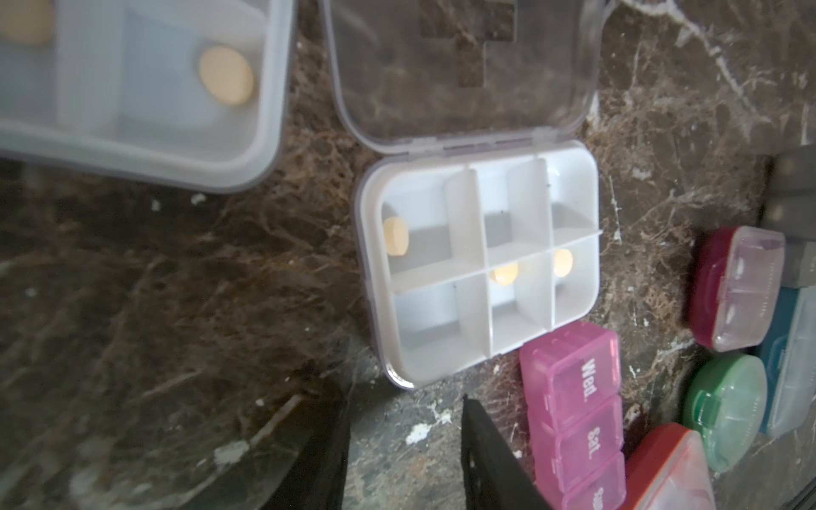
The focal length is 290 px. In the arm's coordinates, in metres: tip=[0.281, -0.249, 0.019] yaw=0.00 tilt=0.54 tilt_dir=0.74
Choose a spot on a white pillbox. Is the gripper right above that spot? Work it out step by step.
White pillbox: pixel (479, 265)
Going straight down, the gripper lands at: (392, 398)
Error right in the image ≈ 0.021 m
Error up in the image ≈ 0.048 m
Image right, in the arm's axes = (cos(yaw), sin(yaw)) = (cos(0.00), sin(0.00)) = (1.000, 0.000)
Image up, in the arm's axes = (-sin(yaw), cos(yaw)) = (0.000, 1.000)
Move = error right · image right + error up · image up = 0.021 · (1.000, 0.000) + 0.048 · (0.000, 1.000) = (0.021, 0.048) m
Goal = tip + move = (0.281, -0.249) + (0.021, 0.048) = (0.302, -0.201) m
Distance to move = √(0.021² + 0.048²) = 0.052 m
Lined up (within 0.02 m)? 0.052 ≥ 0.02, so no
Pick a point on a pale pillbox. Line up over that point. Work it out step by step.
Pale pillbox: pixel (133, 88)
Going straight down, the gripper lands at: (392, 398)
Error right in the image ≈ -0.063 m
Error up in the image ≈ 0.089 m
Image right, in the arm's axes = (cos(yaw), sin(yaw)) = (cos(0.00), sin(0.00)) = (1.000, 0.000)
Image up, in the arm's axes = (-sin(yaw), cos(yaw)) = (0.000, 1.000)
Move = error right · image right + error up · image up = -0.063 · (1.000, 0.000) + 0.089 · (0.000, 1.000) = (-0.063, 0.089) m
Goal = tip + move = (0.281, -0.249) + (-0.063, 0.089) = (0.218, -0.160) m
Distance to move = √((-0.063)² + 0.089²) = 0.109 m
Already lined up (within 0.02 m)? 0.109 ≥ 0.02, so no
